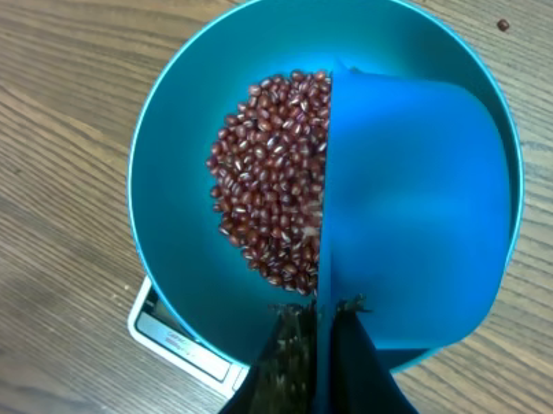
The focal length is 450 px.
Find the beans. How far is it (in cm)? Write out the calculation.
Position in the image: (265, 181)
Edges: (257, 271), (272, 77)
Apparent size = sqrt((272 - 257)^2 + (271 - 77)^2) = 195 px
Real size: about 10.2 cm
Distance from the camera = focal length * real size / apparent size = 450 * 10.2 / 195 = 23.5 cm
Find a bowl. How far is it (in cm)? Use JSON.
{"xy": [169, 155], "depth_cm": 21.3}
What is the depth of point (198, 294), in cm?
20.2
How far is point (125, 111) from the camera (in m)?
0.307
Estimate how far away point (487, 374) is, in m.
0.266
